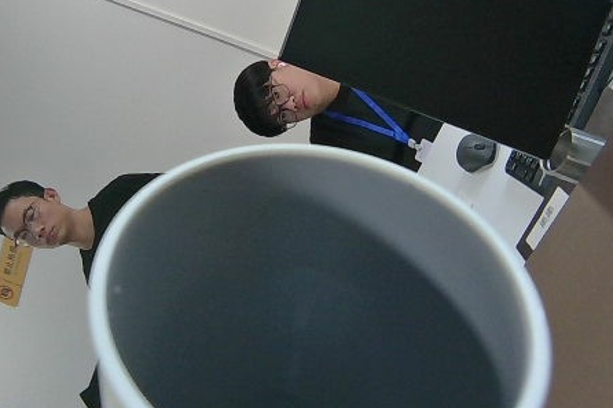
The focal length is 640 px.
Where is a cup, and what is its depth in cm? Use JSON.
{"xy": [300, 298], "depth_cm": 15.9}
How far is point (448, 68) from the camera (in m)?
0.671
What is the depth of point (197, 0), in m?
2.614
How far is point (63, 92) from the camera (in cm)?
280.2
